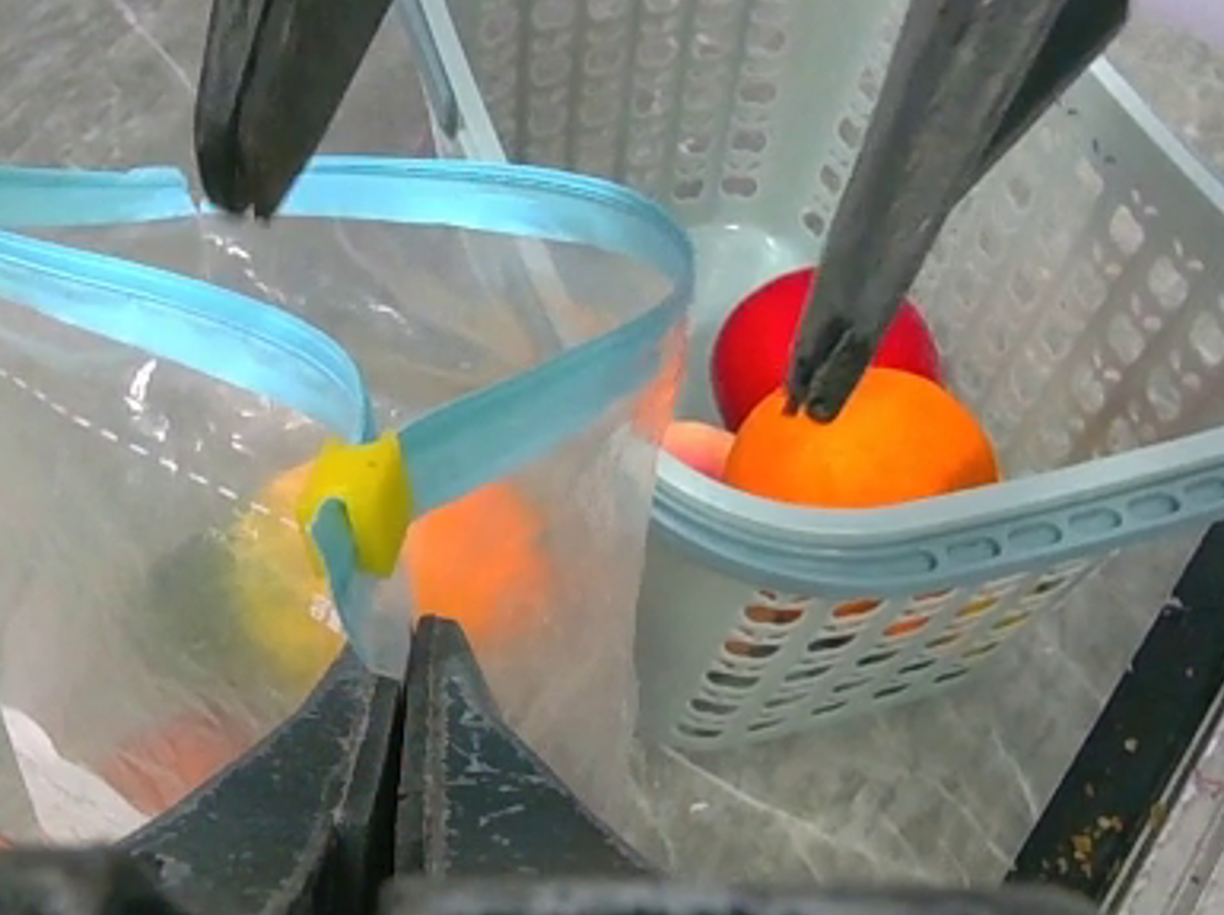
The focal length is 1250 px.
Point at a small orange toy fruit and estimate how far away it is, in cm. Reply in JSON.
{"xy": [904, 443], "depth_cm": 33.0}
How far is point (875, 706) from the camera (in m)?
0.417
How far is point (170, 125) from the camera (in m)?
0.596
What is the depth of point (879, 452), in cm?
32.8
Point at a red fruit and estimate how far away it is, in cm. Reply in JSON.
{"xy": [748, 357], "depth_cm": 43.6}
